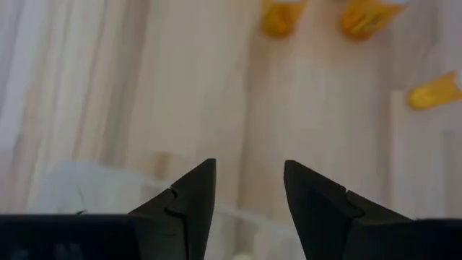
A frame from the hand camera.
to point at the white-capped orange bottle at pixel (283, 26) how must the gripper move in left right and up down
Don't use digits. right four centimetres, then up eight centimetres
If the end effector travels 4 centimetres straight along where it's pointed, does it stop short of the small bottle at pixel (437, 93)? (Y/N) Y
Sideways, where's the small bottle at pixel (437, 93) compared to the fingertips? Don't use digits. right sixteen centimetres
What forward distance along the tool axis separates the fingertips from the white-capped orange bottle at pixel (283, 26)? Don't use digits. fifteen centimetres
